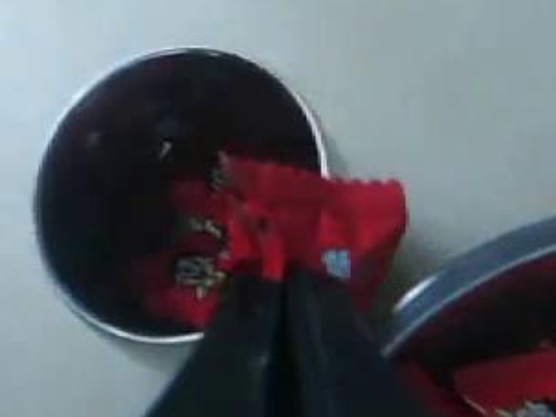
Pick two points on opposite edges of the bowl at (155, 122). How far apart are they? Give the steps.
Real size ≈ 6.6 cm
Opposite edges: (68, 304), (256, 64)
Apparent size = √((256 - 68)² + (304 - 64)²) = 305 px
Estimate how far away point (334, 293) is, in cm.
10.9
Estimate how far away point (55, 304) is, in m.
0.270
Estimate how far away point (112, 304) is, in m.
0.213
